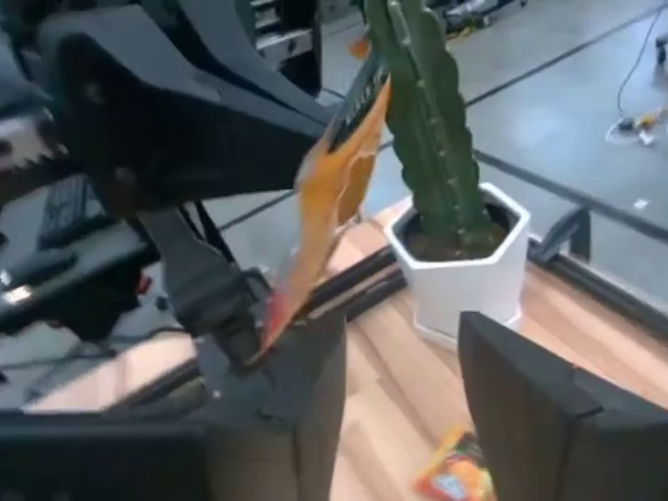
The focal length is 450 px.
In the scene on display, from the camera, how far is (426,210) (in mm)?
427

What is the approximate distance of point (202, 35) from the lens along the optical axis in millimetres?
143

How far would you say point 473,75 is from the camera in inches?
132.15

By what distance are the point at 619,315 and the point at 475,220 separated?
0.203 meters

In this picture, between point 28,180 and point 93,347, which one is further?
point 93,347

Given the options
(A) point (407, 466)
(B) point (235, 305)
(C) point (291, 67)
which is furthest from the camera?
(B) point (235, 305)

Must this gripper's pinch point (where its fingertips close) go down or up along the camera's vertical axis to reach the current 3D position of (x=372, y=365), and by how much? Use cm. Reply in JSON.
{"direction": "down", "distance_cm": 11.4}

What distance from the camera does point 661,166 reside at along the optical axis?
73.88 inches

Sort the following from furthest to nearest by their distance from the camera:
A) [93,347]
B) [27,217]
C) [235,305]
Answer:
[93,347] > [27,217] > [235,305]

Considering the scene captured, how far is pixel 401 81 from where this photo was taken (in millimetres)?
350

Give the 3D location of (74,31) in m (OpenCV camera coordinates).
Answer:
(-0.067, -0.057, 0.121)

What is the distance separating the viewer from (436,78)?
347 mm

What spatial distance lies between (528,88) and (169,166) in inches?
128.41

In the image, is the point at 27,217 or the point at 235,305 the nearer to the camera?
the point at 235,305

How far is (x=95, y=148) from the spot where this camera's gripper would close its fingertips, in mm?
102

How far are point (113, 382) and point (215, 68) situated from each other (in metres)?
0.612

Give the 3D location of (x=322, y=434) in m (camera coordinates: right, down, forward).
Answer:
(-0.002, 0.029, 0.071)

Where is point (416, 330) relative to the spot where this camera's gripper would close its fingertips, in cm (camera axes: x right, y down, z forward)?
(8.1, 7.5, 41.9)

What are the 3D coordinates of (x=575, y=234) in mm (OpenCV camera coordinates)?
(306, -20, 549)

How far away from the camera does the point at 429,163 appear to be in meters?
0.389

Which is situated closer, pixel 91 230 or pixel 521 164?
pixel 91 230

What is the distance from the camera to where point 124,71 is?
126 millimetres

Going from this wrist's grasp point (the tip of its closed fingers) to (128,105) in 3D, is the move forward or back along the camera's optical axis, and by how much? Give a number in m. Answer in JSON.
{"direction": "forward", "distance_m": 0.026}

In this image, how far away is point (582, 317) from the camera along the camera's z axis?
0.477 metres

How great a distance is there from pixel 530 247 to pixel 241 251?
2078 millimetres

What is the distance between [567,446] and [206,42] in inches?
5.62

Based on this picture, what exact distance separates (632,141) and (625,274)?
3.176ft
